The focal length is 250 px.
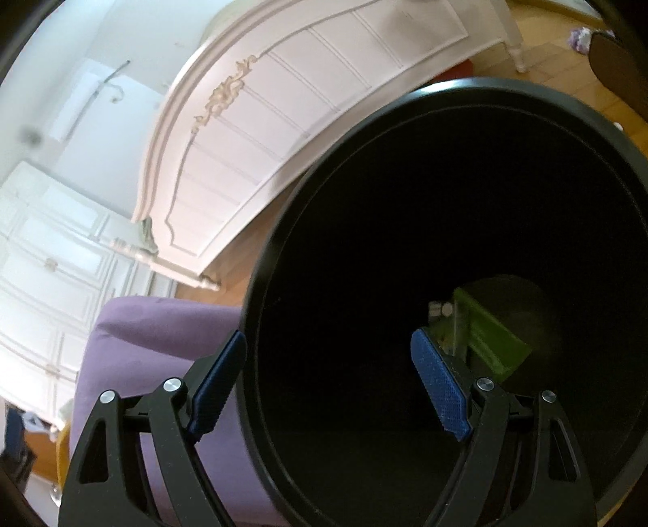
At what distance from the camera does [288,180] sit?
89.7 centimetres

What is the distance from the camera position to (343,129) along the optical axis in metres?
0.746

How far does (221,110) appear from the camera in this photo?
0.616 metres

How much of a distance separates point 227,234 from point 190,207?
0.222 meters

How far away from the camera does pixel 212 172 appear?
2.634ft

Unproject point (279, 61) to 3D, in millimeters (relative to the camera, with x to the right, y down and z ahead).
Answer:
(-132, -593, 521)

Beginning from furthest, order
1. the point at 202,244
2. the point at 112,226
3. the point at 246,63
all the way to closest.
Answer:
the point at 112,226
the point at 202,244
the point at 246,63

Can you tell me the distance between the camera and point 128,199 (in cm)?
202.7

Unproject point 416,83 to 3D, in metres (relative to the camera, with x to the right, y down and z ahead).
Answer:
(0.294, -0.604, 0.605)

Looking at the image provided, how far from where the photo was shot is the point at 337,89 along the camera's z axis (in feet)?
2.049

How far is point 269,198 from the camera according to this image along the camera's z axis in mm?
954

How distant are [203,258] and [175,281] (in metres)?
1.432

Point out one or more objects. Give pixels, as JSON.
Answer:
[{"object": "milk carton", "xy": [445, 324]}, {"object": "green packet", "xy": [491, 340]}]

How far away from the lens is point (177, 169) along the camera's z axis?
0.750 metres

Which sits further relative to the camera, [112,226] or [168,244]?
[112,226]

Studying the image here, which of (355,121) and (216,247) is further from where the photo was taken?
(216,247)

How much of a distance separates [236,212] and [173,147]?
1.288 feet

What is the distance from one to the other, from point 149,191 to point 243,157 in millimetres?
411
